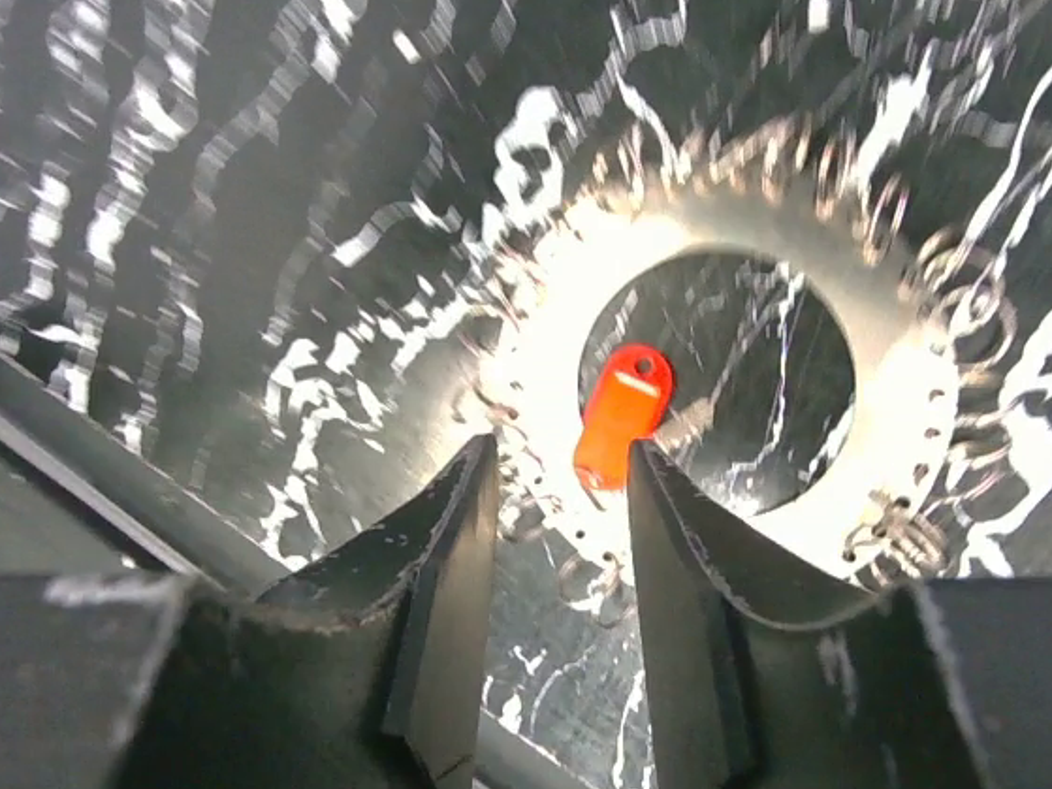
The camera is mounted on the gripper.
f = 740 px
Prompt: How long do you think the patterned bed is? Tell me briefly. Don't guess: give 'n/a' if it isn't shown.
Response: n/a

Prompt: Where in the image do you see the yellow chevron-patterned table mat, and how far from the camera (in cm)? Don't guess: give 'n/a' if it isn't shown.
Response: n/a

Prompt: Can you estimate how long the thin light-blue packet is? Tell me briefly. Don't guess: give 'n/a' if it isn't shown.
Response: n/a

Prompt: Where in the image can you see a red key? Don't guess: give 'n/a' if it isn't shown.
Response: x=621, y=409

